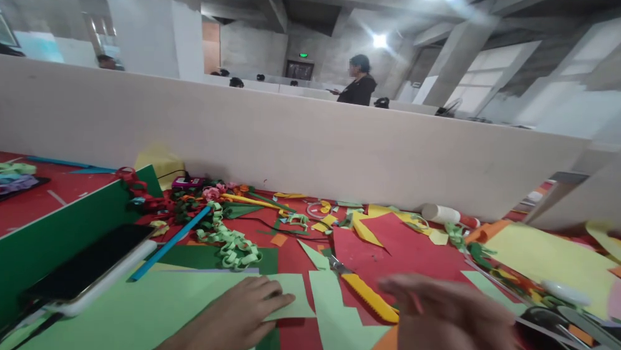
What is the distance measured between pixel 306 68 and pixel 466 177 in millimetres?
6037

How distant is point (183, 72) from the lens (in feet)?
4.898

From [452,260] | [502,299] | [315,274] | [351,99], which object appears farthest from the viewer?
[351,99]

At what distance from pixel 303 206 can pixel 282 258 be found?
0.222 meters

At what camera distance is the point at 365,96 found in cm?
190.8

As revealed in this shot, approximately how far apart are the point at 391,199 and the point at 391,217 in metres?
0.086

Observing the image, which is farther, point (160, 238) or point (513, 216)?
point (513, 216)

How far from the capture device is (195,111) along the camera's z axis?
480 millimetres

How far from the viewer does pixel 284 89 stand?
9.449 ft

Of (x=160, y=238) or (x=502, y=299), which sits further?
(x=502, y=299)

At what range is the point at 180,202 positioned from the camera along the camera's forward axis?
49.0cm

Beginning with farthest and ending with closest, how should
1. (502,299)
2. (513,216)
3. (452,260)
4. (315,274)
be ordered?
(513,216) → (452,260) → (502,299) → (315,274)

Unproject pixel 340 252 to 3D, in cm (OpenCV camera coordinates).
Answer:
(6.7, 23.8, 48.9)

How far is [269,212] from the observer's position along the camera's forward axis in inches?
22.40

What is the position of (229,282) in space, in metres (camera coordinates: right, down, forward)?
(-0.151, 0.258, 0.365)

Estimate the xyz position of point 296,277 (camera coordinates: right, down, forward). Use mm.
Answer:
(-30, 268, 413)

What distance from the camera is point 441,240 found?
2.058 ft

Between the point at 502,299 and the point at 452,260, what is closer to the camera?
the point at 502,299

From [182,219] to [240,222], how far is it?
0.140m

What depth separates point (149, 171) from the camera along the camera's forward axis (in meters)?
0.478

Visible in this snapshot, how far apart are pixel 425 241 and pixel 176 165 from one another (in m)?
0.814

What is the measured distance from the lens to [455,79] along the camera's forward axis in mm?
3981

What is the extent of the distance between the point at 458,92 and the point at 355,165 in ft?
17.007
